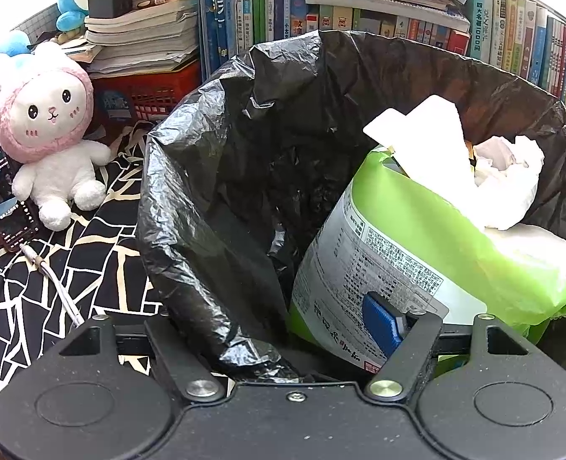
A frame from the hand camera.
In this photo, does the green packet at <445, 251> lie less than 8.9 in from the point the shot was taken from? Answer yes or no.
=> Yes.
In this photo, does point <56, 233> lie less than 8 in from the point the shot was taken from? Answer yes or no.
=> No.
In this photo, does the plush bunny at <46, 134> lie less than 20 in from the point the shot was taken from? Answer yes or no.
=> Yes.
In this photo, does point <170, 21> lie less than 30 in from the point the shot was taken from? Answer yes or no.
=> Yes.
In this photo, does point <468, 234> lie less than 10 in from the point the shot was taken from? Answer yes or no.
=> Yes.
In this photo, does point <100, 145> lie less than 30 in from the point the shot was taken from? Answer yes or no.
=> Yes.
